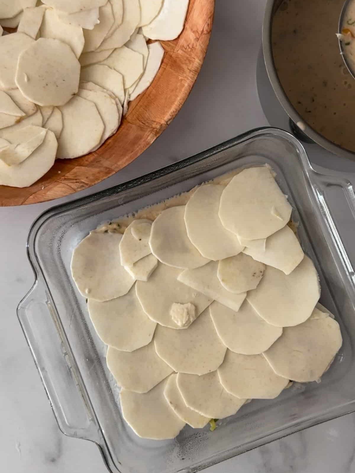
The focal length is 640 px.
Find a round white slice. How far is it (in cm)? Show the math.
Location: (306, 348)
Opposite edges: (275, 372), (337, 323)
Apparent span = √((337 - 275)² + (372 - 323)²) = 79 px
Real span ≈ 6.4 cm
Depth = focal length · real span / apparent span = 640 · 6.4 / 79 = 51.8 cm
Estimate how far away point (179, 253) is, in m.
0.50
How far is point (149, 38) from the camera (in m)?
0.52
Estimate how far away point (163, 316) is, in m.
0.51
